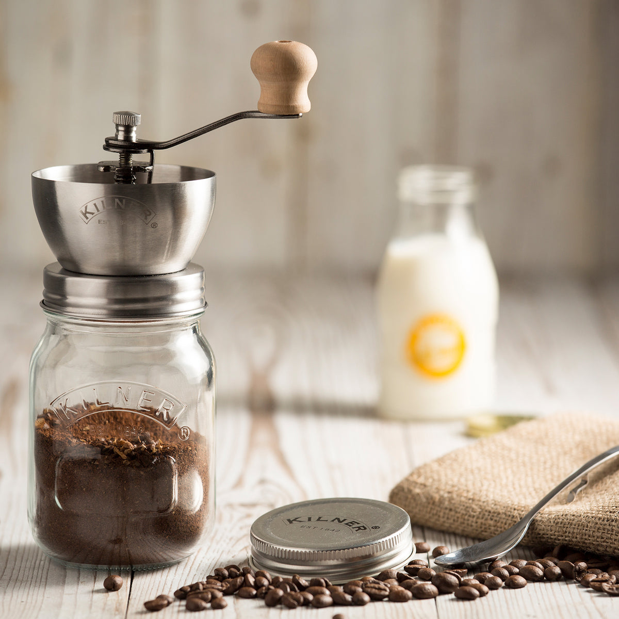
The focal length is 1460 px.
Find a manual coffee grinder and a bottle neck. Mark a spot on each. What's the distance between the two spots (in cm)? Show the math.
Manual coffee grinder: pixel (132, 345), depth ~ 65.8 cm
Bottle neck: pixel (437, 220), depth ~ 87.6 cm
Gap in the image plane ~ 17.2 cm
Depth gap = 87.6 - 65.8 = 21.8 cm
Total distance = sqrt(gap in the image plane**2 + depth gap**2) = sqrt(17.2**2 + 21.8**2) = 27.8 cm
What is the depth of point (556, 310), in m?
1.15
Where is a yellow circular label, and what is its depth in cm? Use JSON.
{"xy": [436, 345], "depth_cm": 87.9}
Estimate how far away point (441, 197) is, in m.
0.87
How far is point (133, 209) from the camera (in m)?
0.62
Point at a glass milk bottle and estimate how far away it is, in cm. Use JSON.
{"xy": [436, 300], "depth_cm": 87.3}
